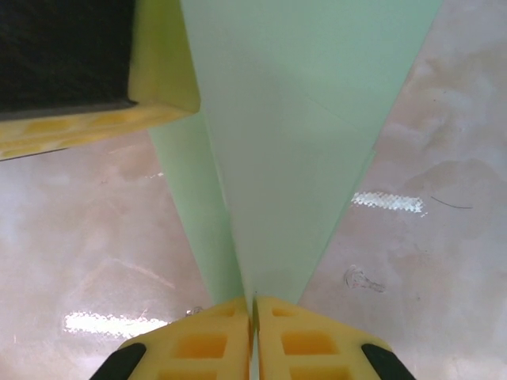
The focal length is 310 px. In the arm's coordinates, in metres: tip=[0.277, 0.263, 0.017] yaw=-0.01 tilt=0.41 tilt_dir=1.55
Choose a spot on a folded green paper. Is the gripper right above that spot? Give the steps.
Folded green paper: pixel (285, 119)
Spot straight below the gripper: (255, 300)
Offset right in the image ≈ 0.010 m
Offset up in the image ≈ 0.059 m
Image right, in the arm's axes = (cos(yaw), sin(yaw)) = (cos(-0.01), sin(-0.01)) = (1.000, -0.010)
Image up, in the arm's axes = (-sin(yaw), cos(yaw)) = (0.010, 1.000)
Move = offset right × image right + offset up × image up = 0.010 × (1.000, -0.010) + 0.059 × (0.010, 1.000) = (0.011, 0.059) m
Goal = tip + move = (0.277, 0.263) + (0.011, 0.059) = (0.288, 0.322) m
Distance to move = √(0.011² + 0.059²) = 0.060 m
Lined up (within 0.02 m)? 0.060 ≥ 0.02, so no
